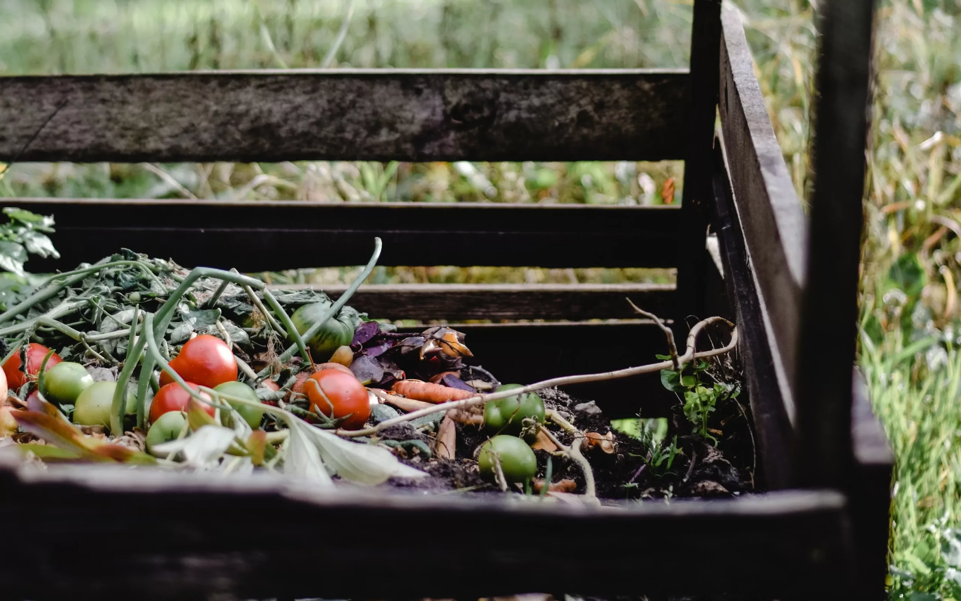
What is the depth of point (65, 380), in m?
2.011
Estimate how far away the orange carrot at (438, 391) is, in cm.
212.5
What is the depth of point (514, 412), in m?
2.046
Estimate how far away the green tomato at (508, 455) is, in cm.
196.0
